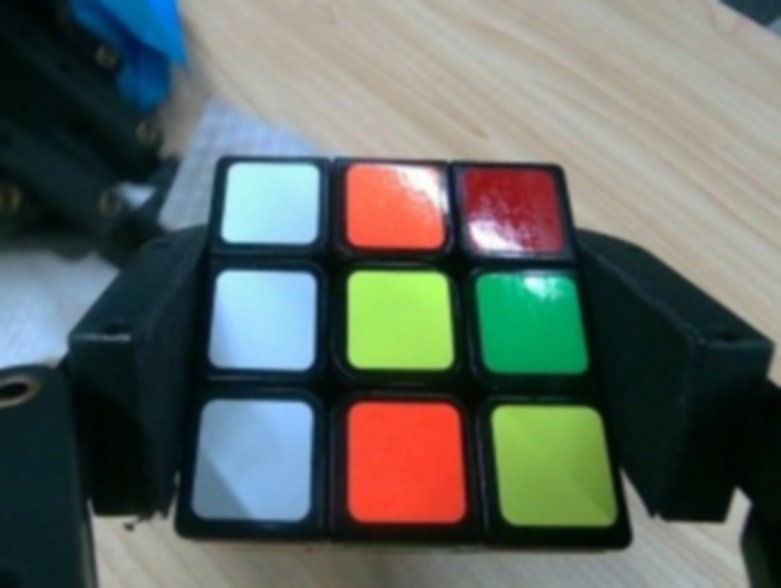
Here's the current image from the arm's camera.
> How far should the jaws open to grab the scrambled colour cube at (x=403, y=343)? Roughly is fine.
Measured across, the scrambled colour cube at (x=403, y=343) comes to 5 cm.
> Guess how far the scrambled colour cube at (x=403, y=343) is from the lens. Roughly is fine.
In this image, the depth of the scrambled colour cube at (x=403, y=343) is roughly 8 cm.
